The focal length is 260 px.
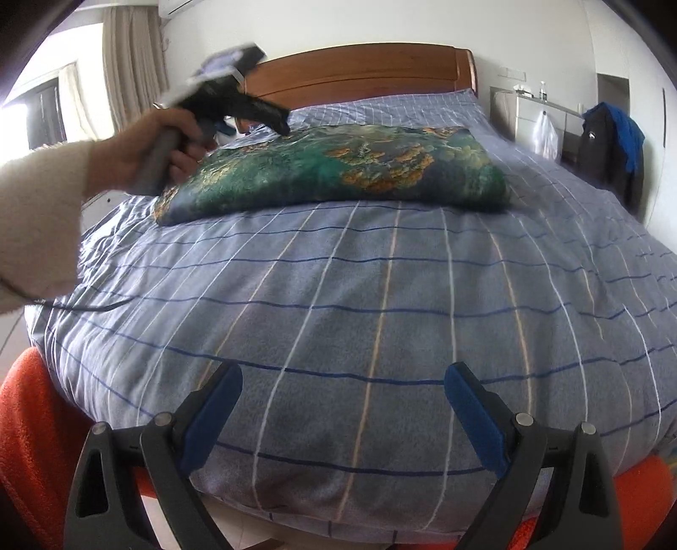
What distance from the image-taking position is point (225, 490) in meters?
0.10

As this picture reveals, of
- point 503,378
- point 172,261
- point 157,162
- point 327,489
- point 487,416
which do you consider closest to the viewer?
point 487,416

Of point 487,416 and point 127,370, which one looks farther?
point 127,370

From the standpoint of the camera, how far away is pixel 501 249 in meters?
0.21

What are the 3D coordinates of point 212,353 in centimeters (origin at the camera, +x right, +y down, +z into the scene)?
(-8.8, 4.2, 15.8)

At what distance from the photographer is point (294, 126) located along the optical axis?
1.17 m

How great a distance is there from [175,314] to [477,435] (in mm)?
228

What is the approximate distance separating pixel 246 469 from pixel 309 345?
0.08 metres

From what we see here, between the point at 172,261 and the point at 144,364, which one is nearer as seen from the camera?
the point at 144,364

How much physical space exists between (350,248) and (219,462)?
19.4cm

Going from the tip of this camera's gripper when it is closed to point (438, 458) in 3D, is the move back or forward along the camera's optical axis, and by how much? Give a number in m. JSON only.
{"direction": "back", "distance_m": 0.025}

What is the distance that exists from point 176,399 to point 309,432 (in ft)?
0.30

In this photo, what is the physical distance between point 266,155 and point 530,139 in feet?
5.57

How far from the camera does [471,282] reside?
184mm

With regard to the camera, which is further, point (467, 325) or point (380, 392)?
point (467, 325)

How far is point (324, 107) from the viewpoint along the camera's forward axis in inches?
52.35

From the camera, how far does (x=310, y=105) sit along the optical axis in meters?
1.50

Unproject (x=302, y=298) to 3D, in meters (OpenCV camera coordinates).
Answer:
(-0.029, 0.006, 0.190)

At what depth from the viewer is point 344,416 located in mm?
123

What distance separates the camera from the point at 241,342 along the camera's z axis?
163 mm

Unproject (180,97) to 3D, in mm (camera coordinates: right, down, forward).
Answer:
(-165, -197, 171)

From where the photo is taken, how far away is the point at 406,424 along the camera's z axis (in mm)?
118

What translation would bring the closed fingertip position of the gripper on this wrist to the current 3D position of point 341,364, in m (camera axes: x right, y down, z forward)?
(-0.001, 0.006, 0.017)

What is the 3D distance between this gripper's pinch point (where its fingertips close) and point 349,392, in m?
0.02

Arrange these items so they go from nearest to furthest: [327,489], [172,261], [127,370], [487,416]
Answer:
[487,416], [327,489], [127,370], [172,261]

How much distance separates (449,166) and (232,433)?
1.085 feet

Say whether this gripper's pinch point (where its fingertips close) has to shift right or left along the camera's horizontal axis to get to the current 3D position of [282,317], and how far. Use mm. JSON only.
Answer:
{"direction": "left", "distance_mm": 42}
